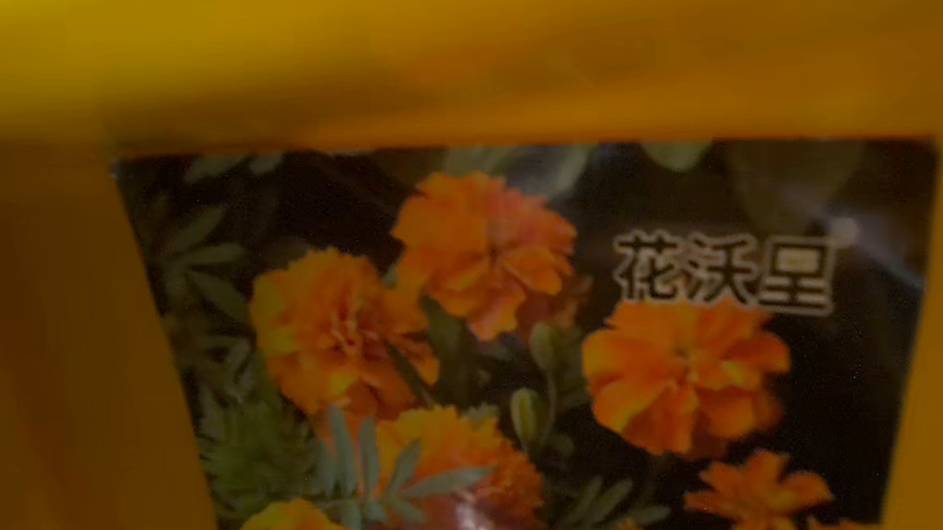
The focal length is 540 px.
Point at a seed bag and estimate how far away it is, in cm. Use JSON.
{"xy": [503, 374], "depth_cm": 8.9}
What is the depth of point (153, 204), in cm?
9.7
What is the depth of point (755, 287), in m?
0.081
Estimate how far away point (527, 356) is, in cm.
8.8
